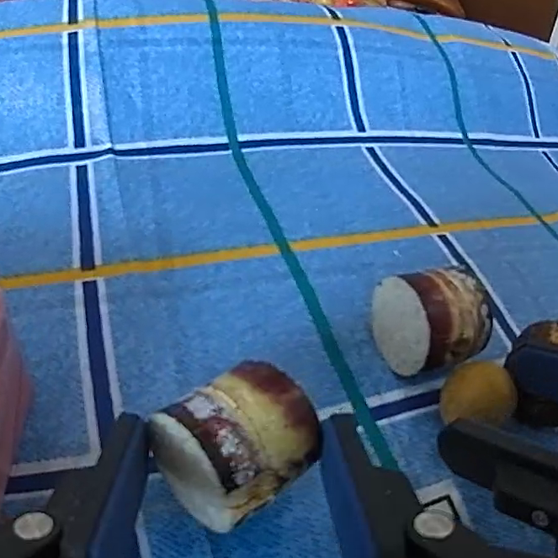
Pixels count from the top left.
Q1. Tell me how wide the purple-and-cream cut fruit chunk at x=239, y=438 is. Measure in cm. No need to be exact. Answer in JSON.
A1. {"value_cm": 4}

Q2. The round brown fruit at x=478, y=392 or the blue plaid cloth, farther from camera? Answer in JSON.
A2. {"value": "blue plaid cloth"}

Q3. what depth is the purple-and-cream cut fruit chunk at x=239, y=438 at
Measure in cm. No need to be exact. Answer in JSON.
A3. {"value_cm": 11}

